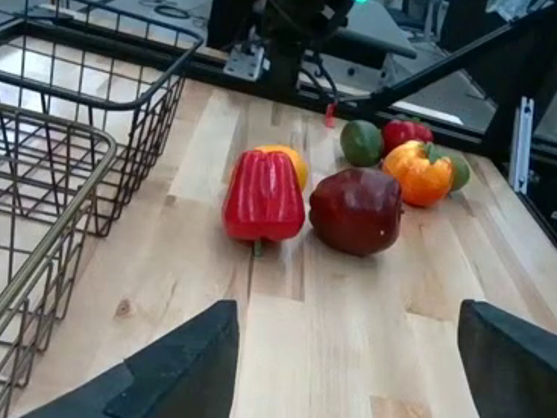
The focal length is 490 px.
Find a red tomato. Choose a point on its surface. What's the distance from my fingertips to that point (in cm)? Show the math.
Where the fingertips would meet: pixel (352, 319), depth ≈ 11.0 cm
Red tomato: pixel (401, 131), depth ≈ 62.5 cm
Forward = object depth − fingertip depth = 62.5 − 11.0 = 51.5 cm
Right of the fingertips ≈ 11.1 cm
Down from the fingertips ≈ -14.9 cm
Straight-line distance = √(forward² + right² + down²) = √(51.5² + 11.1² + (-14.9)²) = 54.7 cm
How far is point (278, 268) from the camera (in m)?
0.399
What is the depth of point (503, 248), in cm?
53.5
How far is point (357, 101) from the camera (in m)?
0.743
